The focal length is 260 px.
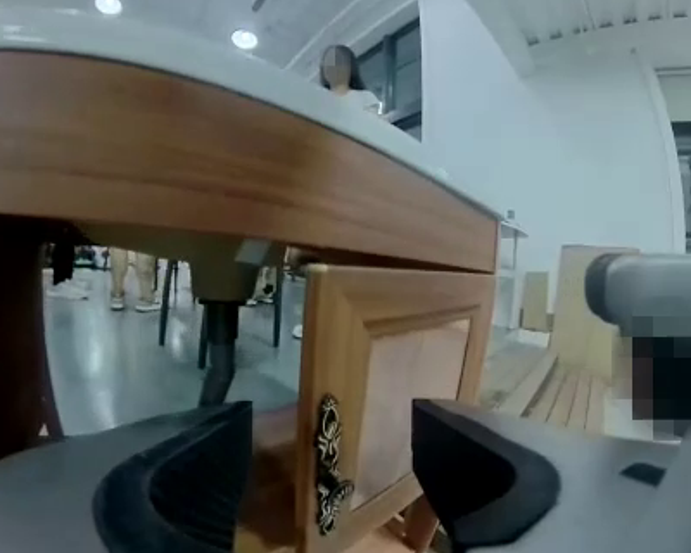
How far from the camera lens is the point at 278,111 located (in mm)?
126

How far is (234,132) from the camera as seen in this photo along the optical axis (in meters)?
0.113

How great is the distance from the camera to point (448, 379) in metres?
0.273

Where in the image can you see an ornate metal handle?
[329,465]

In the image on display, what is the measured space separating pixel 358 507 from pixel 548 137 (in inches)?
107.95

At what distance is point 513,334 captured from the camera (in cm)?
182.4

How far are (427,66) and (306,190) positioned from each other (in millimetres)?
3756

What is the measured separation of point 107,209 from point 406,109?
13.062 feet

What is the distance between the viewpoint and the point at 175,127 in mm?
95

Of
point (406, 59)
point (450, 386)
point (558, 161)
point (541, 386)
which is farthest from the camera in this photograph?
point (406, 59)

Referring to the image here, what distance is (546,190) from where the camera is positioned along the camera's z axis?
1833mm

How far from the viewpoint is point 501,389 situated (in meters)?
0.972

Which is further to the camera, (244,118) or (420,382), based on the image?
(420,382)

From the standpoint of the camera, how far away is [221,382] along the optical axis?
0.296m

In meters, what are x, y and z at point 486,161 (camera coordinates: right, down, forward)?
(1.365, -1.104, 2.231)

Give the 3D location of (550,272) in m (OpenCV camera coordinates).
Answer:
(1.661, -0.030, 1.816)

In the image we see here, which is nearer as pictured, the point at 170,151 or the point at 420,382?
the point at 170,151

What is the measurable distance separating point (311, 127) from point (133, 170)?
0.098m
